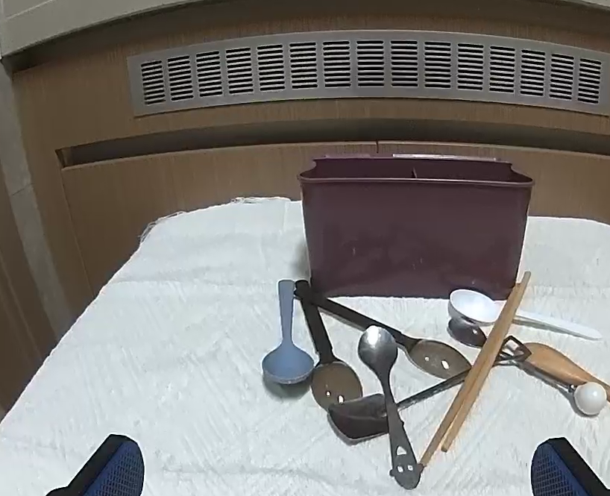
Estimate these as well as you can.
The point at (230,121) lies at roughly 53 cm from the camera.
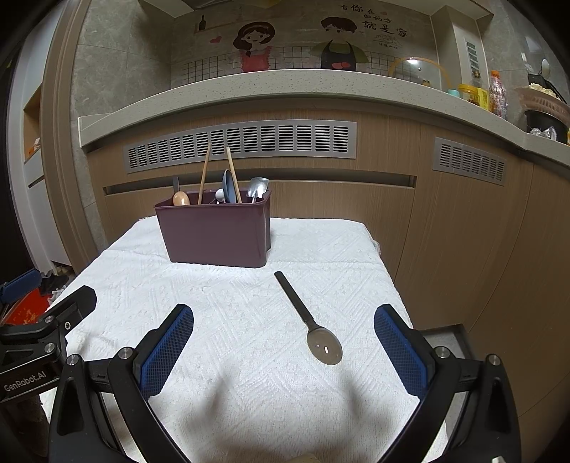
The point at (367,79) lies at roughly 31 cm from the camera.
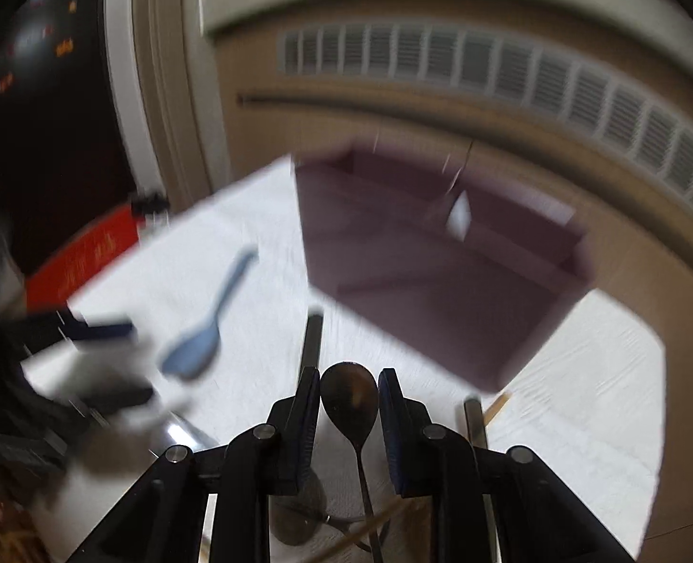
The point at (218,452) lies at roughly 7 cm from the camera.
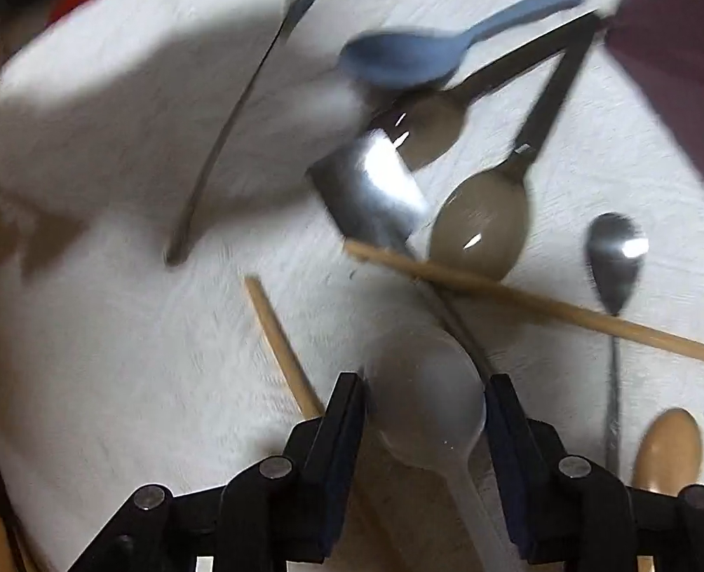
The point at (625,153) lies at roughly 15 cm from the camera.
